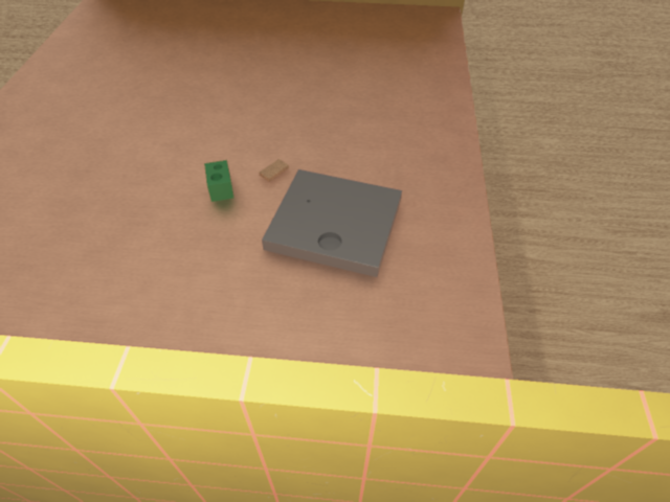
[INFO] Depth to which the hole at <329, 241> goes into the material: 1.3 cm
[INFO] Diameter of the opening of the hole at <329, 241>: 4.1 cm
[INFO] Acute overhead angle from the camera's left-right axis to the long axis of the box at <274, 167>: 48 deg
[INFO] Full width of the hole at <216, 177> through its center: 2.2 cm
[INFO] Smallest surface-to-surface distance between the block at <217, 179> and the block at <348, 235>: 10.1 cm
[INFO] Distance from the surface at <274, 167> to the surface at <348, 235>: 24.2 cm
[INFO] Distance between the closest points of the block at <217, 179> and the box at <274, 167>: 5.5 cm
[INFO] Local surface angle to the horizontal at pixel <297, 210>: 0 deg
